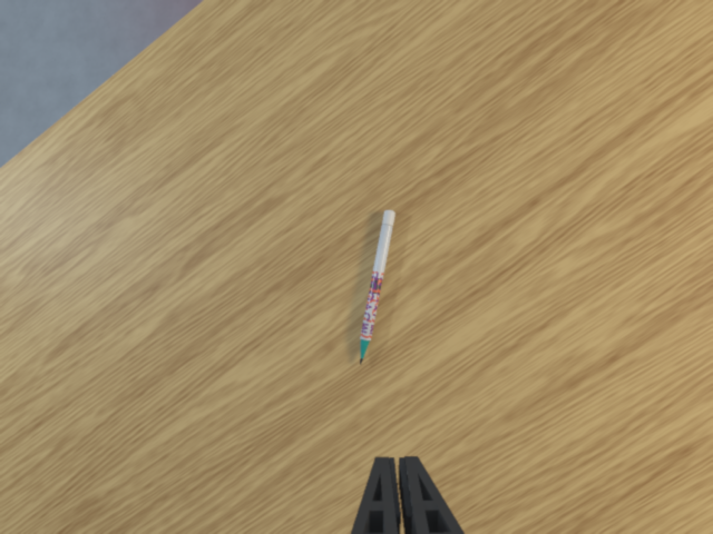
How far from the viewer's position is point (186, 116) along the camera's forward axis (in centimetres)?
37.7

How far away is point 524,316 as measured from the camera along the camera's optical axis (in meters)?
0.31

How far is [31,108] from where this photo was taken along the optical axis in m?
1.50

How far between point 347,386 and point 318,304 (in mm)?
62

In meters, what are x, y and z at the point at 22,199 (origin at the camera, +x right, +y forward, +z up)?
(-0.284, 0.401, 0.057)

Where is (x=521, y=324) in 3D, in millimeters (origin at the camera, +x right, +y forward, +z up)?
(109, 311, -38)

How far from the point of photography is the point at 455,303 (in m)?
0.32

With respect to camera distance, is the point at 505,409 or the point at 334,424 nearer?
the point at 505,409

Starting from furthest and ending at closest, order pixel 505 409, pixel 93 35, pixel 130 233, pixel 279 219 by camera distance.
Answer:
1. pixel 93 35
2. pixel 130 233
3. pixel 279 219
4. pixel 505 409

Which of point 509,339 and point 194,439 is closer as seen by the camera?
point 509,339

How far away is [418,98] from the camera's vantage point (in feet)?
1.12

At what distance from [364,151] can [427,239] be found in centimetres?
8.0

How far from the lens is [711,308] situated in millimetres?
290

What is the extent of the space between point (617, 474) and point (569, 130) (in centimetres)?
22.3

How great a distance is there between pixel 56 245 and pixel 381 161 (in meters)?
0.28

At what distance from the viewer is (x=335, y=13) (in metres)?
0.36

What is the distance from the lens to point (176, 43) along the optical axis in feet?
1.27
